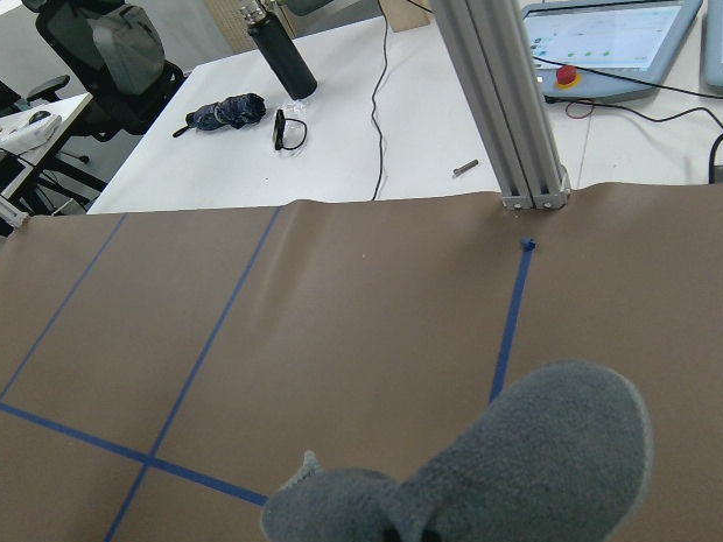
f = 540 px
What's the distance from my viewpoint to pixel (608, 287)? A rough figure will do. 51cm.
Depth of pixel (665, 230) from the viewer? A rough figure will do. 52cm.
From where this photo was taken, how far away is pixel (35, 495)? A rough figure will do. 71cm.
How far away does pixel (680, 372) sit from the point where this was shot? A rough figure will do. 44cm.
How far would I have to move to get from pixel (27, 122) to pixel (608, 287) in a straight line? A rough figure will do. 221cm.
